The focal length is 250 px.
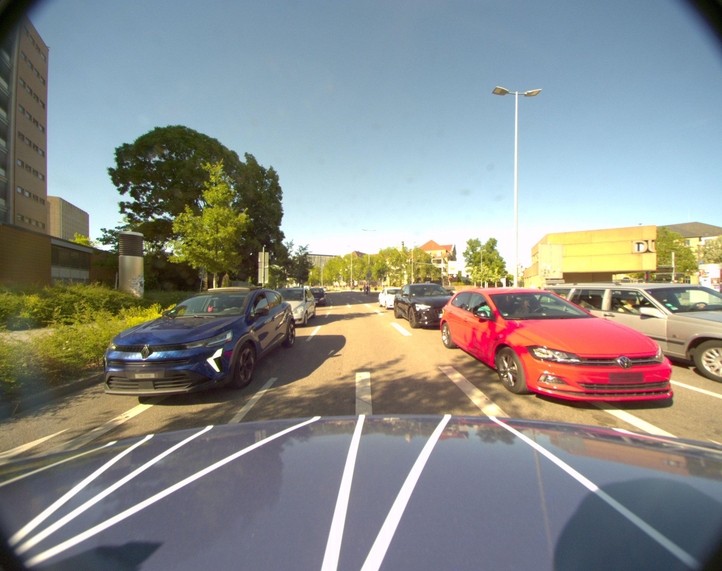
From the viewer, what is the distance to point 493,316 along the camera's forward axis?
189 inches

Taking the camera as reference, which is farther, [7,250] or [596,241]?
[596,241]

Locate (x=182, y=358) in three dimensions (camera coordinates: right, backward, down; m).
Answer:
(-2.26, -3.18, 0.88)

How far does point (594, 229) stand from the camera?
93.0ft

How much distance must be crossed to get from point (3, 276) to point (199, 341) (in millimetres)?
20507

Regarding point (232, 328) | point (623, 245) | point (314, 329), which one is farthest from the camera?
point (623, 245)

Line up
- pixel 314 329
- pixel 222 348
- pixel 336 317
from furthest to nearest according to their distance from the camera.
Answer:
pixel 336 317 → pixel 314 329 → pixel 222 348

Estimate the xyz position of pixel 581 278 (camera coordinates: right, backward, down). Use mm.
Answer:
(27382, -31691, -1259)

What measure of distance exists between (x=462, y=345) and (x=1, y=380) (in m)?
6.91

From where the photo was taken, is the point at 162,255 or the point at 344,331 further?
the point at 162,255

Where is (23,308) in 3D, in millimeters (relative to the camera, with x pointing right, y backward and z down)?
(-12084, -9032, 713)

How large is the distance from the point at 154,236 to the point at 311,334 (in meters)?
30.2

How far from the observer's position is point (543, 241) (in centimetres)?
3341

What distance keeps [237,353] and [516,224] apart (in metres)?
15.2

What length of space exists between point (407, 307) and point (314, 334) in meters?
3.56

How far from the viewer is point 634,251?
1061 inches

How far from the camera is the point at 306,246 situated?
32587 millimetres

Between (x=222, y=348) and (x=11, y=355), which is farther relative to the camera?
(x=11, y=355)

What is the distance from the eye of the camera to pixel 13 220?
1254 inches

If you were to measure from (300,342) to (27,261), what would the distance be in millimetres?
20510

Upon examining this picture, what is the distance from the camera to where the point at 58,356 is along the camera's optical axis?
14.5 feet

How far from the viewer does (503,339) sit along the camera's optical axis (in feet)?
11.9

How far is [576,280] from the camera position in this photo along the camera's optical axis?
105ft
